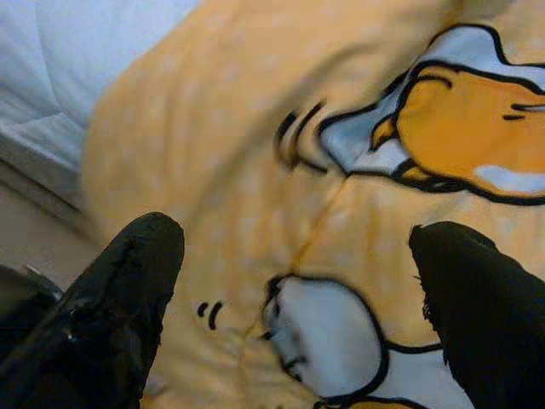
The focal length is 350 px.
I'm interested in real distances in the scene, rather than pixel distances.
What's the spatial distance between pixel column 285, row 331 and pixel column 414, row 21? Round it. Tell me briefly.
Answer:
They're about 21 cm apart.
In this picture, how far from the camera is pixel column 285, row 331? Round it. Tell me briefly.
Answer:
The depth is 24 cm.
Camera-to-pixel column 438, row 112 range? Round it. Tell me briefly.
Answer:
It's 21 cm away.
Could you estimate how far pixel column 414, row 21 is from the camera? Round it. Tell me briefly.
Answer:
Estimated at 19 cm.
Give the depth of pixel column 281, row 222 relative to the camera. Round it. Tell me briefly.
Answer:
Around 21 cm.
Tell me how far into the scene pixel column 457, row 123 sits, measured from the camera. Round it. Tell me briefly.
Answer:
Around 21 cm.
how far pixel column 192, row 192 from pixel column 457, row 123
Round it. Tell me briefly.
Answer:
Approximately 17 cm.
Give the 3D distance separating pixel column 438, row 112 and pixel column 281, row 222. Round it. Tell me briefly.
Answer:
Estimated: 12 cm.
